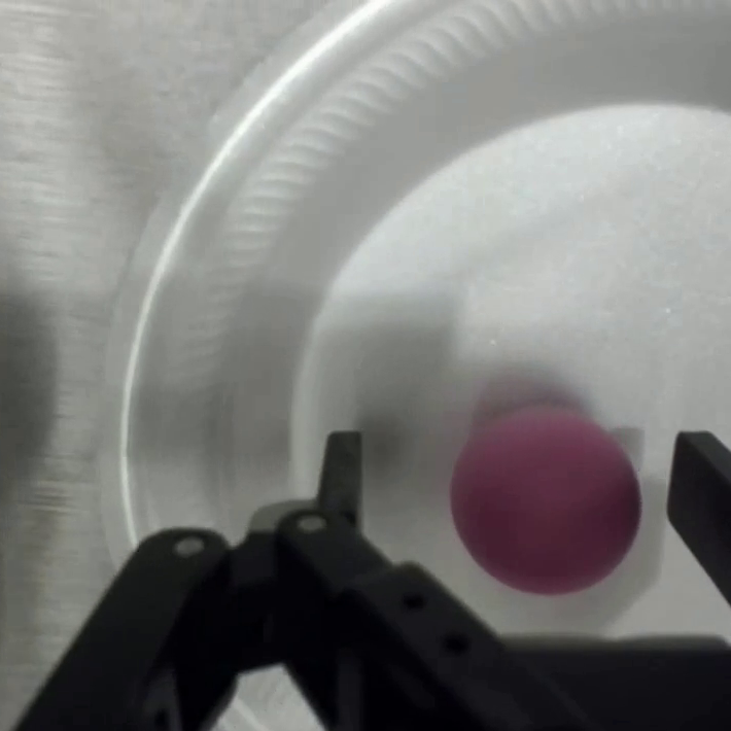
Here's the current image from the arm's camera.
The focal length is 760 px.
[INFO] depth at the purple ball (centimetres): 15.9
[INFO] estimated depth of the plate located at (646, 212) (centimetres): 16.8
[INFO] estimated 3D distance, the purple ball located at (546, 485) to the plate located at (646, 212) (centimetres): 6.5
[INFO] estimated width of the purple ball (centimetres): 4.0
